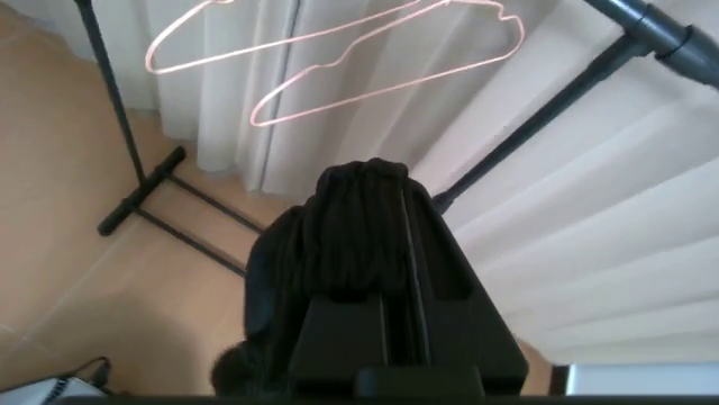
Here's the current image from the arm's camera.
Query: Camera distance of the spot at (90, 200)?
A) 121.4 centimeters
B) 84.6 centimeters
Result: A
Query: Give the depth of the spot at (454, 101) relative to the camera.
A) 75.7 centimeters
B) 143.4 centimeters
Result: A
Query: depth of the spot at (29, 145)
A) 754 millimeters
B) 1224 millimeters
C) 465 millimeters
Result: B
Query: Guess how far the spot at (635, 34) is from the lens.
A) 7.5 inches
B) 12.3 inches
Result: B
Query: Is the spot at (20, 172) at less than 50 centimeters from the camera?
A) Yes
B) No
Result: B
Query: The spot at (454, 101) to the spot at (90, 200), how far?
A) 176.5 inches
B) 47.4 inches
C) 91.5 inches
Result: B
